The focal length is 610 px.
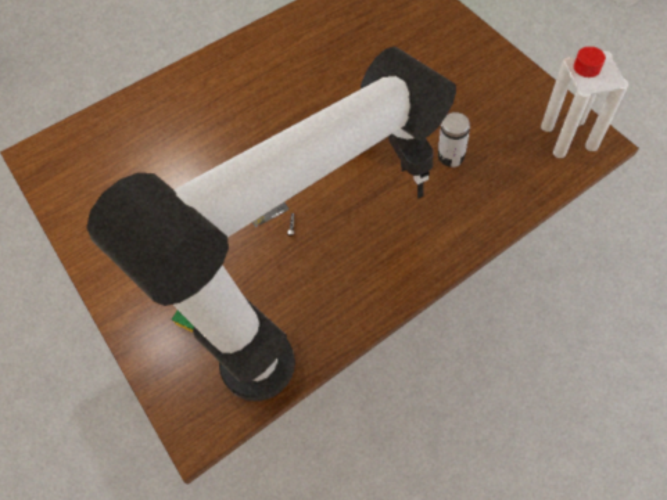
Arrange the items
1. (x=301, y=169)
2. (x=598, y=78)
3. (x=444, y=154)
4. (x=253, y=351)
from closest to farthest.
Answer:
(x=301, y=169), (x=253, y=351), (x=598, y=78), (x=444, y=154)

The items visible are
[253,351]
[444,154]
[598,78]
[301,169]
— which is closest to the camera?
[301,169]

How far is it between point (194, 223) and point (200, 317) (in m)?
0.217

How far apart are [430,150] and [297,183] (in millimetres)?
370

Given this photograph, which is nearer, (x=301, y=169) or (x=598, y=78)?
(x=301, y=169)

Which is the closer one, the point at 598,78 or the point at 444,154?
the point at 598,78

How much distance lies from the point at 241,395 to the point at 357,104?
0.598 metres

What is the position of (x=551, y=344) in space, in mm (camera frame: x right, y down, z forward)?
(762, 331, 2115)

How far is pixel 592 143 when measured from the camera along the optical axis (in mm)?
1375

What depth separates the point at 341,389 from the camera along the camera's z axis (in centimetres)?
210.9

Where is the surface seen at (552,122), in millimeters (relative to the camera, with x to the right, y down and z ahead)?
(516, -300, 1404)

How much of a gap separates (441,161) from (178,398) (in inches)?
29.88

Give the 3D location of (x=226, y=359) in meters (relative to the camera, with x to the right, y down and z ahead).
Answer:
(-0.175, 0.180, 1.033)

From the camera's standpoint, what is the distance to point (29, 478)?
2.071 meters

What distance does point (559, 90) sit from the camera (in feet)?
4.293

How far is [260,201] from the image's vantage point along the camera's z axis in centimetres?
77.8

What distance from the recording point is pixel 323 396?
82.84 inches

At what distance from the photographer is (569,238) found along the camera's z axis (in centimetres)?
229.4

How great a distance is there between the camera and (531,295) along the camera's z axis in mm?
2203

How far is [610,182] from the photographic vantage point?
239.4 cm

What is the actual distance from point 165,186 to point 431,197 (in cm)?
76.7

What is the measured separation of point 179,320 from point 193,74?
0.694 meters
